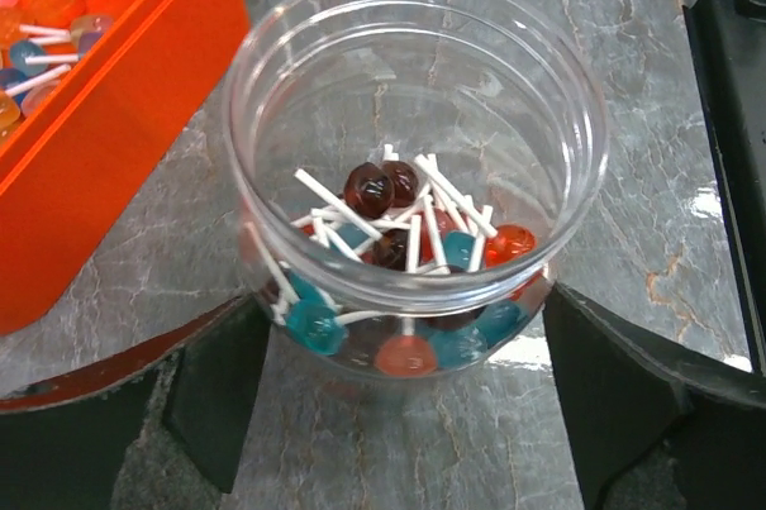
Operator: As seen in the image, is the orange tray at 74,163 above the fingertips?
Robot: Yes.
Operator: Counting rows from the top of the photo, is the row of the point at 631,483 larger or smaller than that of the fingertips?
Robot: The row number is larger for the point at 631,483.
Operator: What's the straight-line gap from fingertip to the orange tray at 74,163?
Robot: The gap is 12.3cm.
